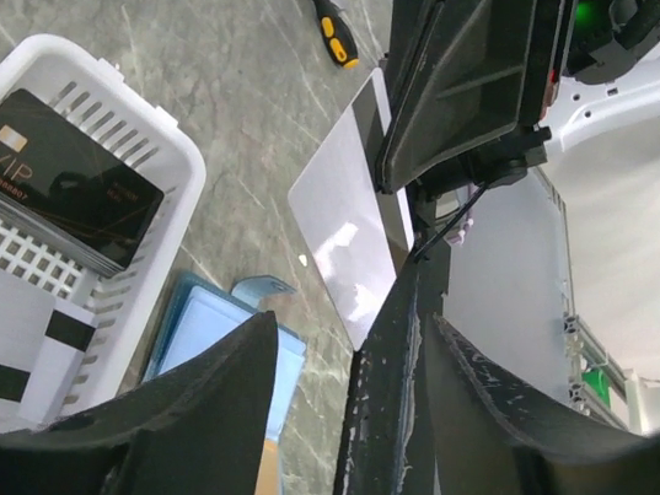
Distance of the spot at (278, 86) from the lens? 45.3 centimetres
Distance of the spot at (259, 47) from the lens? 44.8 centimetres
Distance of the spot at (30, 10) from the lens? 30.7 centimetres
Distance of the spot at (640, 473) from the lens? 3.5 centimetres
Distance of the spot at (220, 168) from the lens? 38.1 centimetres
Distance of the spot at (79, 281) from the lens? 28.1 centimetres
